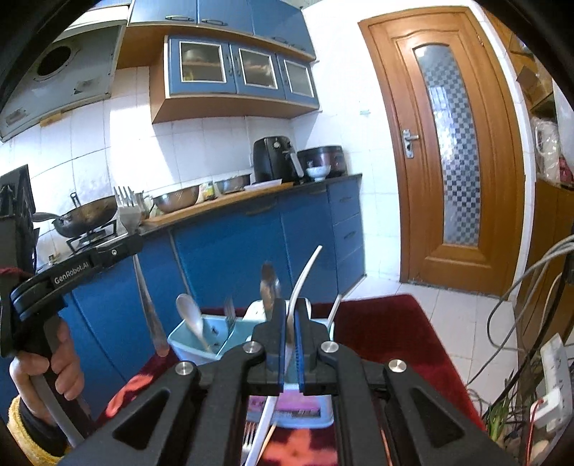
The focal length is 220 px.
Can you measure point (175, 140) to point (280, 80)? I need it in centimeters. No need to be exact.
75 cm.
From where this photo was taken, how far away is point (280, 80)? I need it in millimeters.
1086 mm.
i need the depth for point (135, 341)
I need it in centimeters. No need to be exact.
55 cm.
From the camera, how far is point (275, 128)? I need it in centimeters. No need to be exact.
151 cm.
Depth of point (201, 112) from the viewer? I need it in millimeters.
1010 mm.
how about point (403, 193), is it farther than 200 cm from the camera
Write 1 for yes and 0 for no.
0
